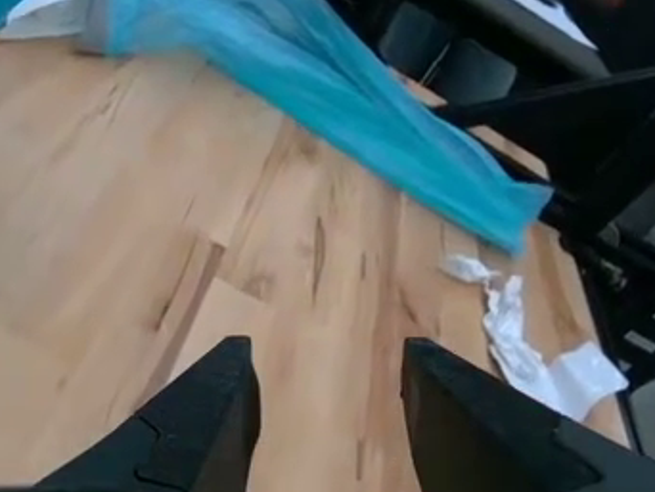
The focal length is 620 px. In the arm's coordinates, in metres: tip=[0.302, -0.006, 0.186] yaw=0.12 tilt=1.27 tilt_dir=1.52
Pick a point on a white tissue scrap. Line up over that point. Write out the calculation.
White tissue scrap: pixel (569, 383)
Spot straight below the gripper: below the image
Gap right in the image ≈ 0.333 m
Gap up in the image ≈ 0.236 m
Image right, in the arm's axes = (cos(yaw), sin(yaw)) = (cos(0.12), sin(0.12)) = (0.993, 0.120)
Image up, in the arm's axes = (-sin(yaw), cos(yaw)) = (-0.120, 0.993)
Move = gap right · image right + gap up · image up = 0.333 · (0.993, 0.120) + 0.236 · (-0.120, 0.993) = (0.302, 0.274) m
Goal = tip + move = (0.302, -0.006) + (0.302, 0.274) = (0.604, 0.268) m
Length of the move = √(0.302² + 0.274²) = 0.408 m
Lined up to begin with (within 0.02 m)? 0.408 ≥ 0.02, so no
